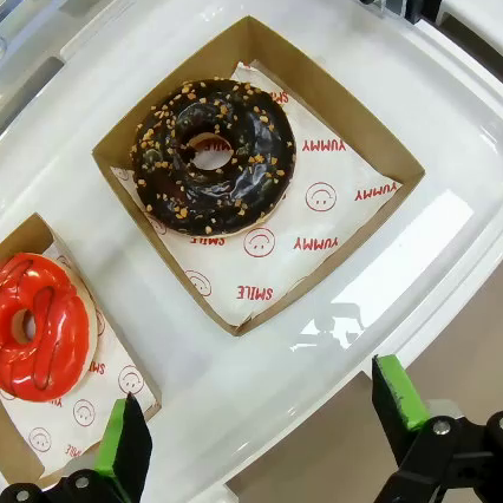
To carry the chocolate donut at 224,200 over to the red-glazed donut at 40,368, should the arm head toward the right side of the frame?

no

After applying np.flipud to the image, which would appear higher, the boxed donut at 352,172 or the red-glazed donut at 40,368?

the red-glazed donut

If the arm must stay on the far side of the boxed donut at 352,172 from the chocolate donut at 224,200, which side of the boxed donut at 352,172 should it be on, left or right?

right

After a horizontal mirror of the image, is the red-glazed donut at 40,368 found to the left or right of the boxed donut at 352,172?

right

